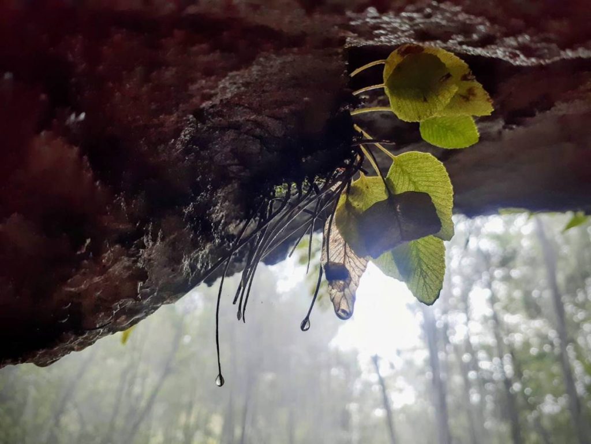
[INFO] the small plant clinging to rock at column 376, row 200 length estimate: 12.5 centimeters
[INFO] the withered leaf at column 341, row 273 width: 1.5 centimeters
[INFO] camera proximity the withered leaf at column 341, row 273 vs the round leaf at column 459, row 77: The round leaf
